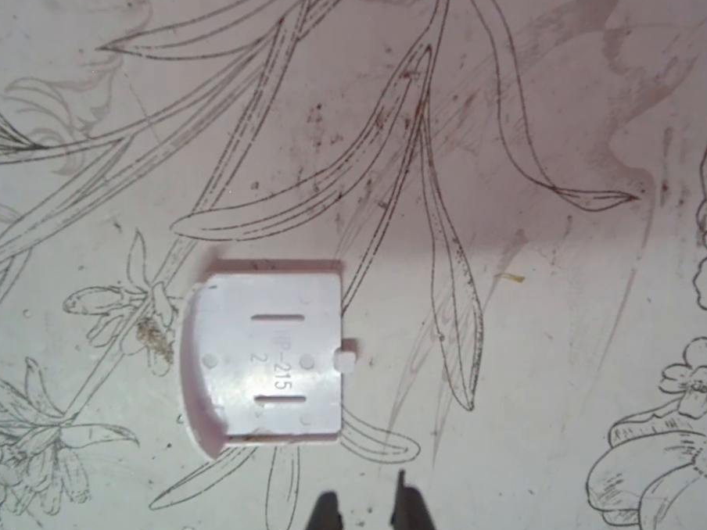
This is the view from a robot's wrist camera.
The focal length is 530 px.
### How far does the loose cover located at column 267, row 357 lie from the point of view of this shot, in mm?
147 mm

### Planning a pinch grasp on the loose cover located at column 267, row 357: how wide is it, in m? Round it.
0.05 m

